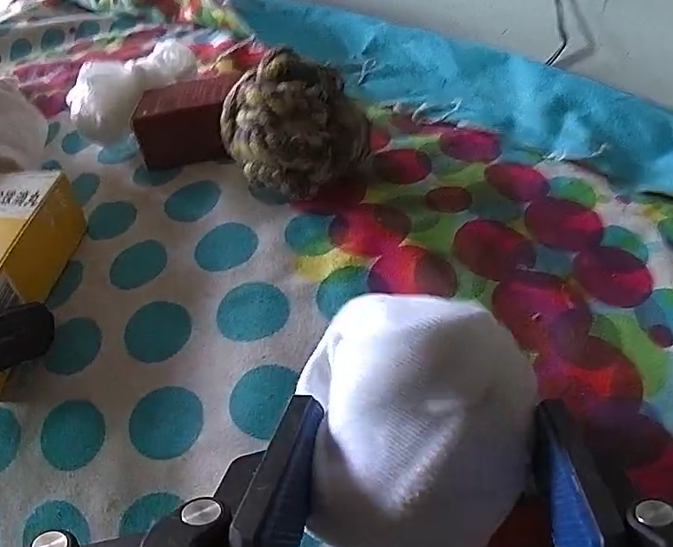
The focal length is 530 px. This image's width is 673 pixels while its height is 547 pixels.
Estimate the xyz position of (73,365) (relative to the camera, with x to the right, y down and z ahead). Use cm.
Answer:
(-9.0, 3.0, 16.3)

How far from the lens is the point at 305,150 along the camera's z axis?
0.589 ft

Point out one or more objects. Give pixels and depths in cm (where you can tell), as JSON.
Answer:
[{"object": "dark red box", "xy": [178, 121], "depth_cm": 21.5}, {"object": "balled white sock", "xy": [418, 431], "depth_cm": 9.2}, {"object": "rope knot ball", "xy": [294, 130]}]

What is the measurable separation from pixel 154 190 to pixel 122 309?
0.066m

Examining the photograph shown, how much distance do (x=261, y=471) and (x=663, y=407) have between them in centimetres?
11.8

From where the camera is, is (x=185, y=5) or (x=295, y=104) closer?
(x=295, y=104)

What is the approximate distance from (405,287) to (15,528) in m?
0.148

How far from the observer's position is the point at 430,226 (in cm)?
19.2

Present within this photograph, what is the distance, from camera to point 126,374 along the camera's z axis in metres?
0.159

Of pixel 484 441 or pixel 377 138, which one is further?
pixel 377 138

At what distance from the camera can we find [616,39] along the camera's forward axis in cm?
25.1

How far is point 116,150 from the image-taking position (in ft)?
0.816

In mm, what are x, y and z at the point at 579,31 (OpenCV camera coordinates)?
(135, -141, 261)

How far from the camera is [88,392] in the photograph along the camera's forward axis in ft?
0.511

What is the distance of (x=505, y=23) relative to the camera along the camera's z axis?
285 mm

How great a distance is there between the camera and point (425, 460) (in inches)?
3.57

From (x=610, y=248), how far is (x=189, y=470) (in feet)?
0.528

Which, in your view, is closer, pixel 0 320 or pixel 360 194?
pixel 0 320
